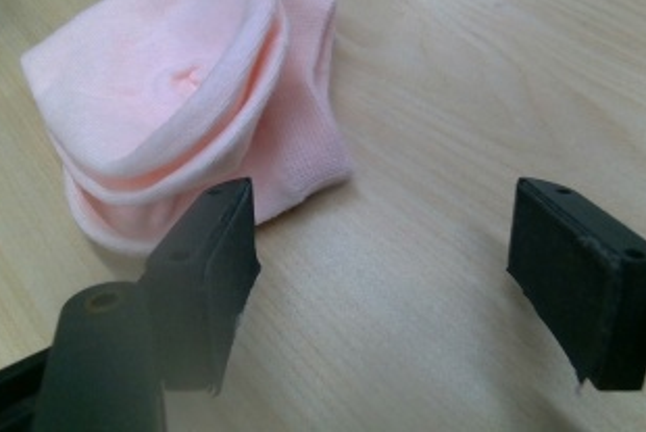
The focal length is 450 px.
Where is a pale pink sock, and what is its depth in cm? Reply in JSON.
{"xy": [180, 76], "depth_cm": 13.2}
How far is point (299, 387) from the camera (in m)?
0.101
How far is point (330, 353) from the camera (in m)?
0.104
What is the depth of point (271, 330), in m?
0.108
